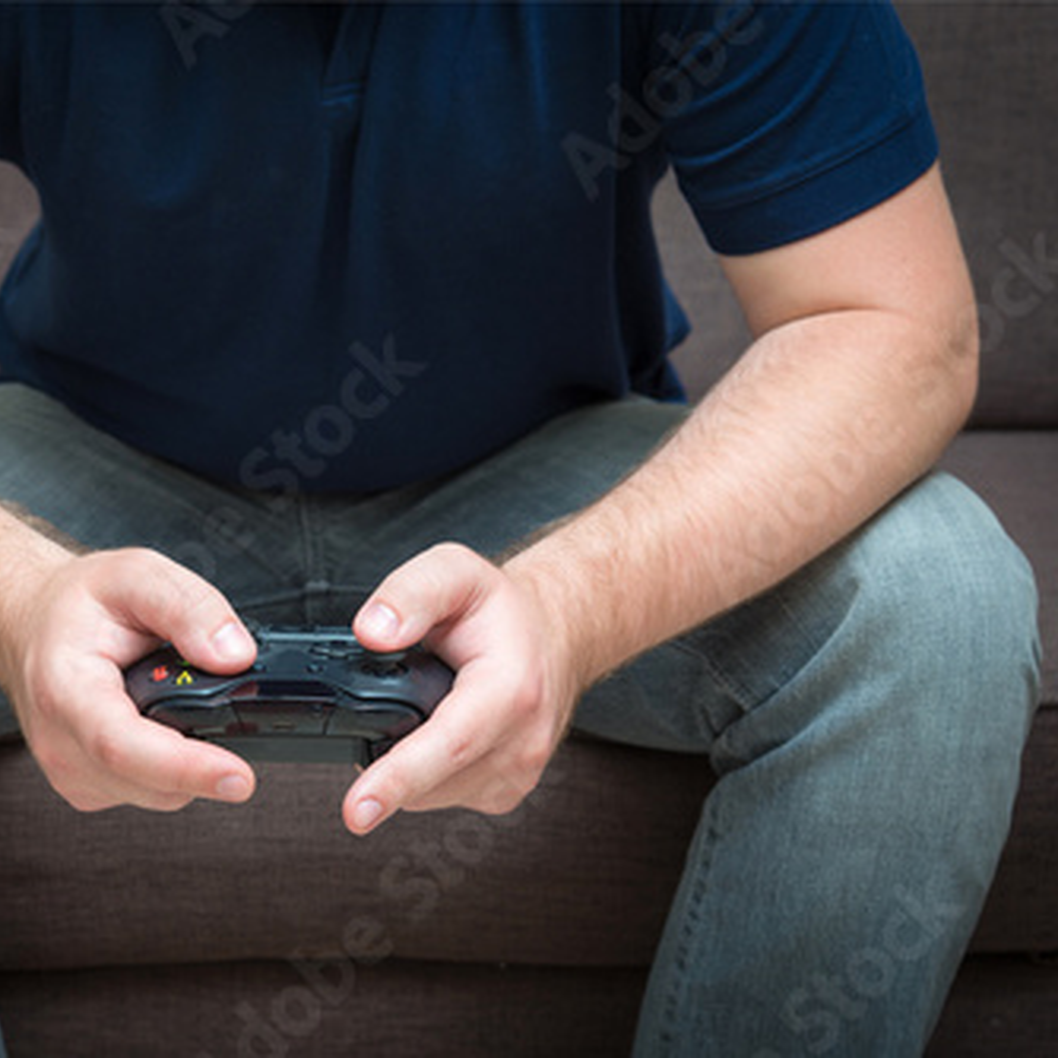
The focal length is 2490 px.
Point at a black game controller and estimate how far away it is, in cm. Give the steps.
Pixel: (296, 698)
Edge pixels: (131, 695), (448, 692)
Size in pixels = sqrt((448 - 131)**2 + (695 - 692)**2) = 317 px
Actual size ~ 14.5 cm
Distance from the camera = focal length * actual size / size in pixels = 2490 * 14.5 / 317 = 113.9 cm
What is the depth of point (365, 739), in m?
1.157
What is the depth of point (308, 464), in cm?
152.8
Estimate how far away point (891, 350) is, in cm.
131.8
